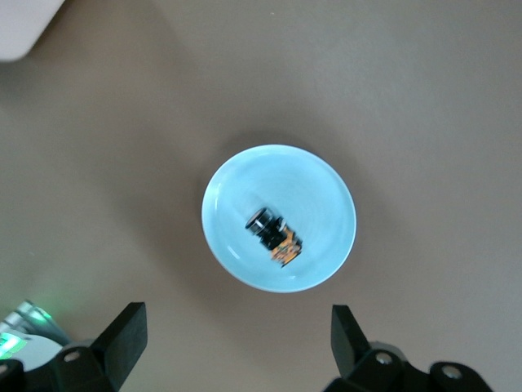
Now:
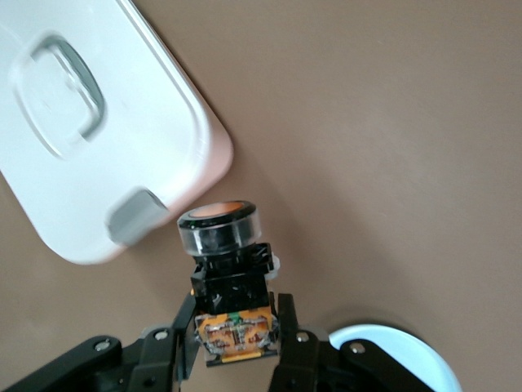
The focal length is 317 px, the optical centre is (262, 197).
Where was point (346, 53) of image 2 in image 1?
out of view
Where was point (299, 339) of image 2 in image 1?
on the gripper
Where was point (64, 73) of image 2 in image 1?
out of view
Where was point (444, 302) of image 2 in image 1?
[340, 114]
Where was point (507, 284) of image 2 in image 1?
[406, 83]
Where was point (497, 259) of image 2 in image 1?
[396, 54]
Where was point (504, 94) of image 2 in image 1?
out of view
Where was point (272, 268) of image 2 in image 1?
moved
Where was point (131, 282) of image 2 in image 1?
[9, 141]
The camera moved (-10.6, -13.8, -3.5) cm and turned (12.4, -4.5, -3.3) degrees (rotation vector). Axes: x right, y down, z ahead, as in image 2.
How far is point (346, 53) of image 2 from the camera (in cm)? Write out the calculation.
In image 1: out of view, so can't triangulate
Depth ≈ 39.8 cm
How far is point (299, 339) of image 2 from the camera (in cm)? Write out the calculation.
In image 1: it moves with the camera, so can't triangulate
Depth ≈ 11.4 cm
